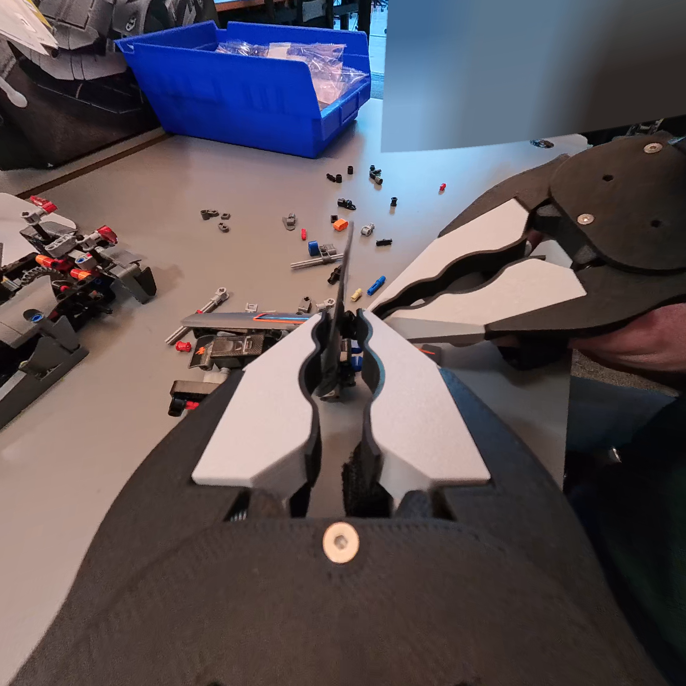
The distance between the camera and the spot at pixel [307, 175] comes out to 38.0 centimetres.
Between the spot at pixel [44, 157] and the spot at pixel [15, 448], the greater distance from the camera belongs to the spot at pixel [44, 157].
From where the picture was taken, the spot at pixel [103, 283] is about 22.9 centimetres away.
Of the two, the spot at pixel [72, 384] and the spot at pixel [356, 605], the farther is the spot at pixel [72, 384].
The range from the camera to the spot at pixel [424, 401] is 8.2 centimetres.
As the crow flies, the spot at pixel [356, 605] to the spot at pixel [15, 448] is 23.6 centimetres.
